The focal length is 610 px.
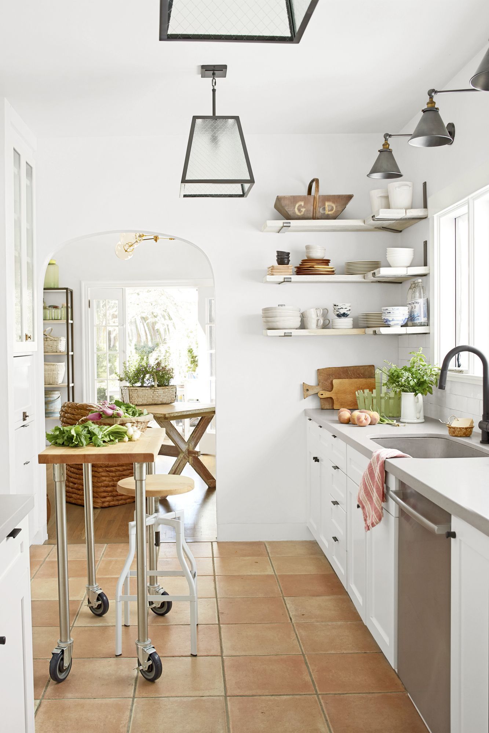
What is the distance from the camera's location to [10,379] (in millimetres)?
3613

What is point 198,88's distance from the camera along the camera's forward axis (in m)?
3.39

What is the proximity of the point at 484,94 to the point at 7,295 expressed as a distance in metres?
2.76

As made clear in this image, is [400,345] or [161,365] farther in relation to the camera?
[161,365]

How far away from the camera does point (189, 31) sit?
1.76 m

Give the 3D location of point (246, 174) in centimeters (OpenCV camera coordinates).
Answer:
(1, -89, 285)

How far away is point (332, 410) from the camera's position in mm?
4254

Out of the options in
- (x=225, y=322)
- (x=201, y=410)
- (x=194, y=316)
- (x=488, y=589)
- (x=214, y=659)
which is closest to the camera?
(x=488, y=589)

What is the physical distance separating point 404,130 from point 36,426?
3.17 meters

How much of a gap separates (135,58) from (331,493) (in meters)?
2.50

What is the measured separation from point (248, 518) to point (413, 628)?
225 cm

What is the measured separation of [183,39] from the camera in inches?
70.5

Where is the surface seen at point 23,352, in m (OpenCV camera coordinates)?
(-1.40, -0.09, 3.89)

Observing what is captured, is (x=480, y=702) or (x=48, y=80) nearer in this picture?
(x=480, y=702)

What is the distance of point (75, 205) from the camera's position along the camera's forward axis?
4.19 metres

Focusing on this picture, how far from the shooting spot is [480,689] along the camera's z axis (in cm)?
158

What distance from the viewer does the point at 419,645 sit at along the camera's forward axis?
209 cm

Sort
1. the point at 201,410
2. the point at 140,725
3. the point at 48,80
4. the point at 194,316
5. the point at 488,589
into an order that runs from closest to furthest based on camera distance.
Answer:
the point at 488,589
the point at 140,725
the point at 48,80
the point at 201,410
the point at 194,316

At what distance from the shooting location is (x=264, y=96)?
3545 mm

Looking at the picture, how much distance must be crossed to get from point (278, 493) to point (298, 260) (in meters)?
1.65

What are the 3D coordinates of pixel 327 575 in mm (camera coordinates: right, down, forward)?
(490, 1238, 3629)

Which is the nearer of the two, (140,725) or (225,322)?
(140,725)

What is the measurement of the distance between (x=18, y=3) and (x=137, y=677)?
2.81 metres
